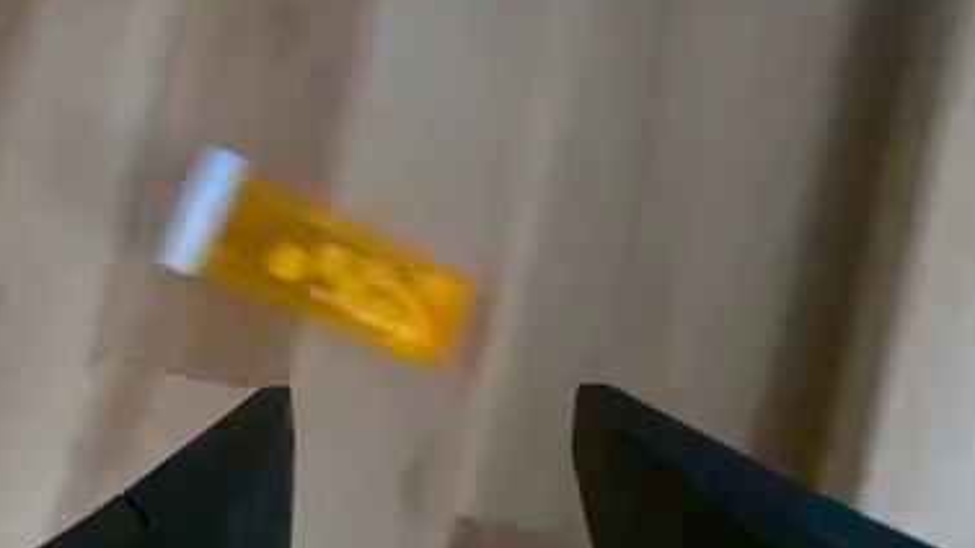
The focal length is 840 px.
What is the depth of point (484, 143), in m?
0.198
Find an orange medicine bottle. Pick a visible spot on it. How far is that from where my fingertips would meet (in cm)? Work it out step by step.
Where the fingertips would meet: pixel (451, 417), depth ~ 10.9 cm
Orange medicine bottle: pixel (252, 239), depth ~ 18.9 cm
Forward = object depth - fingertip depth = 18.9 - 10.9 = 8.0 cm
Right of the fingertips ~ -3.7 cm
Down from the fingertips ~ -2.6 cm
Distance = sqrt(forward**2 + right**2 + down**2) = sqrt(8.0**2 + (-3.7)**2 + (-2.6)**2) = 9.2 cm
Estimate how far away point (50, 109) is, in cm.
18.3
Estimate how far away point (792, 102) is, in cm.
21.1
